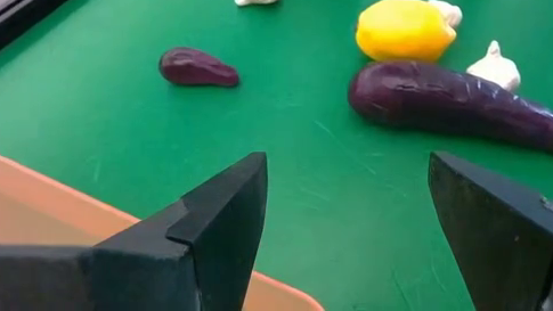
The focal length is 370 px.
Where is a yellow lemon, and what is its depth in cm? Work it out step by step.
Position in the image: (405, 30)
Edge pixels: (356, 28), (455, 30)
Apparent span = √((455 − 356)² + (30 − 28)²) = 99 px
Actual span ≈ 7.5 cm
Distance from the camera = focal length × actual span / apparent span = 370 × 7.5 / 99 = 28.0 cm
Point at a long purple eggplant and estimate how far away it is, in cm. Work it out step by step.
Position in the image: (461, 106)
Edge pixels: (477, 137), (487, 81)
Apparent span = √((487 − 477)² + (137 − 81)²) = 57 px
Actual span ≈ 3.8 cm
Distance from the camera = focal length × actual span / apparent span = 370 × 3.8 / 57 = 24.7 cm
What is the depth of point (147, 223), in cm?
6.5
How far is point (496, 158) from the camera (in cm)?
24.4
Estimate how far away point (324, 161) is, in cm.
24.4
